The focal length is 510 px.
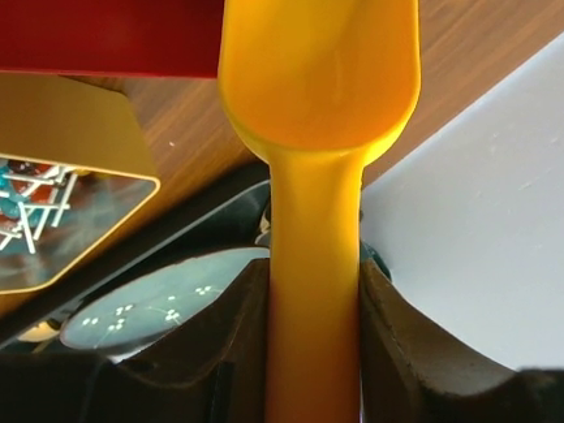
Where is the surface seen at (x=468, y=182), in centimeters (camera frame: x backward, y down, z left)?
(-46.9, -2.7, -17.4)

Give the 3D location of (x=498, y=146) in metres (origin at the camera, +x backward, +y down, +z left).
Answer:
(-0.448, -0.059, -0.195)

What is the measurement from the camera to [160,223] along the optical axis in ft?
1.281

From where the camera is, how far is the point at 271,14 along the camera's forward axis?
13.9 centimetres

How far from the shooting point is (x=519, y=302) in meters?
0.437

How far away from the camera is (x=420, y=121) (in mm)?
444

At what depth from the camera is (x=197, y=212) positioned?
37.2 centimetres

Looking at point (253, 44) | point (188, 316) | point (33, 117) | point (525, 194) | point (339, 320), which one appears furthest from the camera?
point (188, 316)

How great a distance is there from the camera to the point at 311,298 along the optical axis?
11.3 cm

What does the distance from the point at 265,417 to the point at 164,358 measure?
0.133 ft

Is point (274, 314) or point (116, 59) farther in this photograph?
point (116, 59)

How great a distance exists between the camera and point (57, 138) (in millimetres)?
206

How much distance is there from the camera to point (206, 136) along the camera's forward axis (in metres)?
0.322

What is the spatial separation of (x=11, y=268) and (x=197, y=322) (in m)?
0.235

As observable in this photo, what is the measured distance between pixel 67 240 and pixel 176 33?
0.155 metres

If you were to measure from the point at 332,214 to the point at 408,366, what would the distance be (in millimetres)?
53

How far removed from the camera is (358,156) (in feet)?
0.405

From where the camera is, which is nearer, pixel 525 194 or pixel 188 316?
pixel 525 194

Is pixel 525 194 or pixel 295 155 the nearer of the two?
pixel 295 155

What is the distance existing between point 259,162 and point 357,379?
27.6 cm

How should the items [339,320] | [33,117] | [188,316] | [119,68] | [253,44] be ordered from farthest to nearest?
1. [188,316]
2. [33,117]
3. [119,68]
4. [253,44]
5. [339,320]

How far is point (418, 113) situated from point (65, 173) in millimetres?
280

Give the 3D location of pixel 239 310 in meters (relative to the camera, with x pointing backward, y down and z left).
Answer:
(-0.101, 0.019, 0.008)
